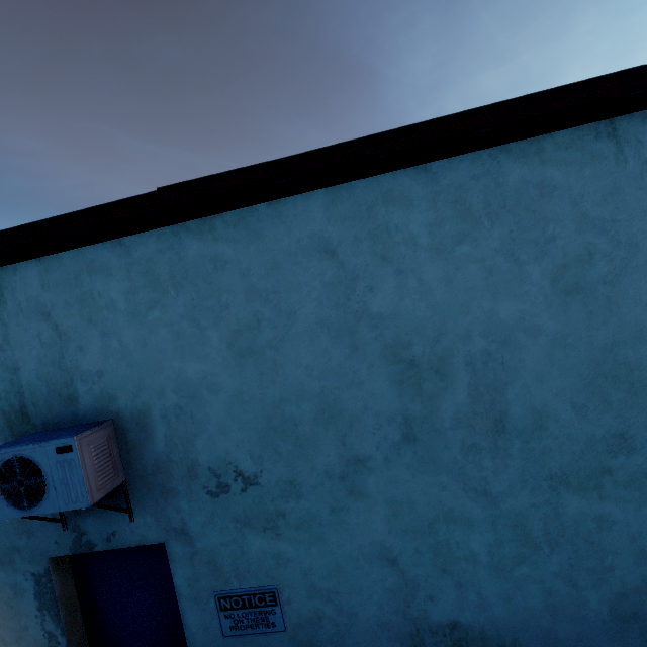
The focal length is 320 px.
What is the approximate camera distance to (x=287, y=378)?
2598 millimetres

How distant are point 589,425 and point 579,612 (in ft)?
4.76

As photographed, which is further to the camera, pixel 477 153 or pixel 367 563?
pixel 367 563

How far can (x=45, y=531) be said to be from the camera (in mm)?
2896

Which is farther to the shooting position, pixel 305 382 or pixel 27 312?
pixel 27 312

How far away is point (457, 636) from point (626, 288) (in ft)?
9.70

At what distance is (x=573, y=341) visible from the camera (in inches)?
93.1

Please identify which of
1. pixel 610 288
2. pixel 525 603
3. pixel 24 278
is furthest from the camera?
pixel 24 278

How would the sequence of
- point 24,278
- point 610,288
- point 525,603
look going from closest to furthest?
point 610,288 < point 525,603 < point 24,278

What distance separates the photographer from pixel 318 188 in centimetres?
247

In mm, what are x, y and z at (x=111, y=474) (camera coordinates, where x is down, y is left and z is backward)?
(1217, 1706, -2605)

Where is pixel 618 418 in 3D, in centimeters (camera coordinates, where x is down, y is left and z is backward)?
(69, -215, -236)

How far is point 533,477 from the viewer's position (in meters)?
2.45

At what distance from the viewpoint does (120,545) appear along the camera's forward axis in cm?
283

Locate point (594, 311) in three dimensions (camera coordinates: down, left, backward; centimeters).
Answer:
(-8, -196, -234)

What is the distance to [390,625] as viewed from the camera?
2619mm

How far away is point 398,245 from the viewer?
8.05ft

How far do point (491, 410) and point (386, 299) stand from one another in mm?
1156

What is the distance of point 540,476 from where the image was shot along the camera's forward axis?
2439 millimetres

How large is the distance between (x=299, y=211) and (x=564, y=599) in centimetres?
360

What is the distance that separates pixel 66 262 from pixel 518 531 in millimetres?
4238

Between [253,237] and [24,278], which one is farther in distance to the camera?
[24,278]

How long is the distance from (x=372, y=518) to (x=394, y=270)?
1971 mm
